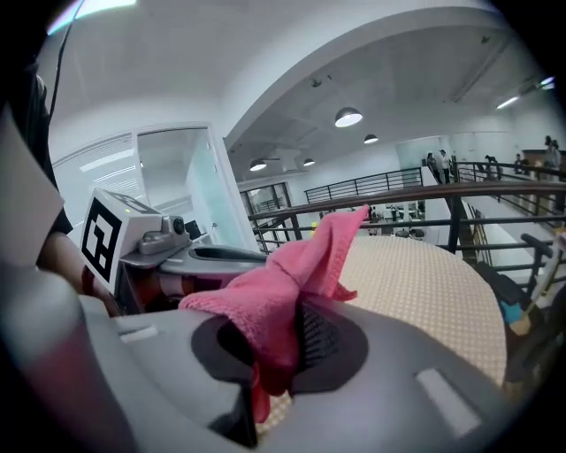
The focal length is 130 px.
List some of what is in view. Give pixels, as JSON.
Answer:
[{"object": "cloth", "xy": [283, 284]}]

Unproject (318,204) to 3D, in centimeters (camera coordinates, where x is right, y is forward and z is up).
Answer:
(34.3, 125.8, 19.7)

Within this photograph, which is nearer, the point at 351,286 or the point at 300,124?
the point at 351,286

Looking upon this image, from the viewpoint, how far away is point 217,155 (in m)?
1.745

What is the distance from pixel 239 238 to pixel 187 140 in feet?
5.722

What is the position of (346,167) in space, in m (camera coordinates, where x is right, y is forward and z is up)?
(3.473, 6.641, 3.177)

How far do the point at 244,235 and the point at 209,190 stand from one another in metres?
1.131

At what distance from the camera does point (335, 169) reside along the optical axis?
7.005m

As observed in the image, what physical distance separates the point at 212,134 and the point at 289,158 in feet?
13.639

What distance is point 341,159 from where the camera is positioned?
6.582m

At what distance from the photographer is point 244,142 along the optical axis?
4710 mm

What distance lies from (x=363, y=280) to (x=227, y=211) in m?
1.994

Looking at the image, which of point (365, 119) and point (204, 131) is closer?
point (204, 131)

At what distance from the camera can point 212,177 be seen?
1968mm

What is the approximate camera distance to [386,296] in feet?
1.167

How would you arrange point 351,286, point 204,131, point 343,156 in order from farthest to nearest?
1. point 343,156
2. point 204,131
3. point 351,286

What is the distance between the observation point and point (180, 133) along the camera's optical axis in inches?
54.86

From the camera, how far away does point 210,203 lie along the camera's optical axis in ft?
7.952
